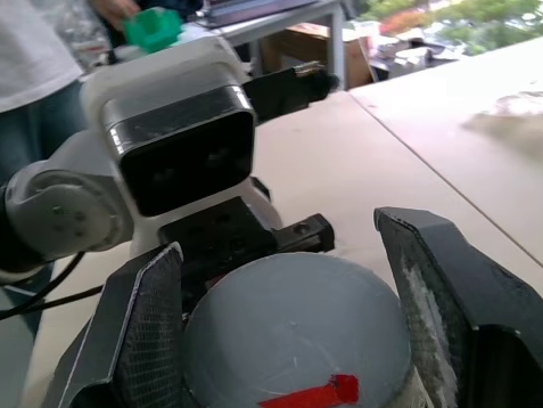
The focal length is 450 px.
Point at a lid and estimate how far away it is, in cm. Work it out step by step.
Position in the image: (298, 336)
Opposite edges: (184, 373), (406, 331)
Size in the image = sqrt((406 - 184)**2 + (373 - 331)**2) = 226 px
Actual size ~ 4.6 cm
Distance = focal length * actual size / size in the image = 450 * 4.6 / 226 = 9.2 cm
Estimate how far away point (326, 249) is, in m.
0.172
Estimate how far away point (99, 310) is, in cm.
7.5
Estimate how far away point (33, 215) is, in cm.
23.7
